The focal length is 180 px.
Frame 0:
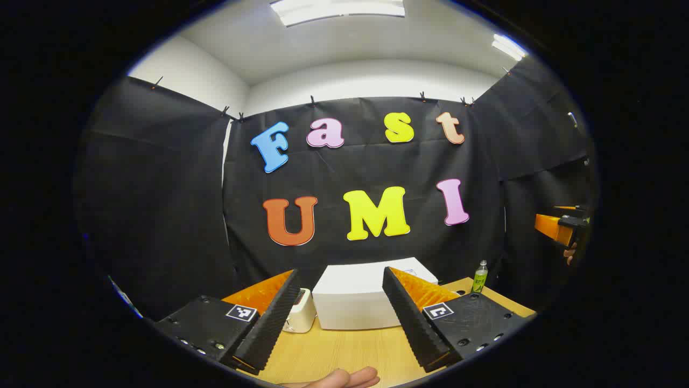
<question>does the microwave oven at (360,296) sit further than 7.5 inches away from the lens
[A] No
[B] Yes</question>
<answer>[B] Yes</answer>
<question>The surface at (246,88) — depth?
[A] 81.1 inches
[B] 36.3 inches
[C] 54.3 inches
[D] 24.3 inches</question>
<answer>[C] 54.3 inches</answer>
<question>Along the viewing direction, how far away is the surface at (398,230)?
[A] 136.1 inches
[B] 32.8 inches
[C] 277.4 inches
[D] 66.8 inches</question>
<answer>[B] 32.8 inches</answer>
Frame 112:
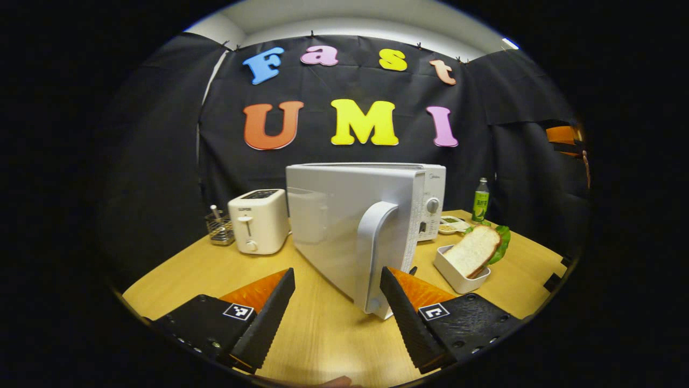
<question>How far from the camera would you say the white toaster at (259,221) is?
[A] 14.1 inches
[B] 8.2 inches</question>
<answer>[A] 14.1 inches</answer>
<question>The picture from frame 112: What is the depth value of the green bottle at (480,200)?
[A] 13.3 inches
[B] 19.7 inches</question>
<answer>[B] 19.7 inches</answer>
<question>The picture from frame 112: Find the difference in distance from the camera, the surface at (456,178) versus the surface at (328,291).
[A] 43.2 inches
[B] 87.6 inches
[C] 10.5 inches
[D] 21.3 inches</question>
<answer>[D] 21.3 inches</answer>
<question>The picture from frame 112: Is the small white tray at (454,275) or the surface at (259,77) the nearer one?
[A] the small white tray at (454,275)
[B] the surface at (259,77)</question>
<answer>[A] the small white tray at (454,275)</answer>
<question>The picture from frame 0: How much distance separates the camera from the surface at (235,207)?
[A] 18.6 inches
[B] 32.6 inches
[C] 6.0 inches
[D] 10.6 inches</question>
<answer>[B] 32.6 inches</answer>
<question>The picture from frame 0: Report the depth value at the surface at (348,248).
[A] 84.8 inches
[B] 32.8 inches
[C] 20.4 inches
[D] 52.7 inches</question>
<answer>[B] 32.8 inches</answer>
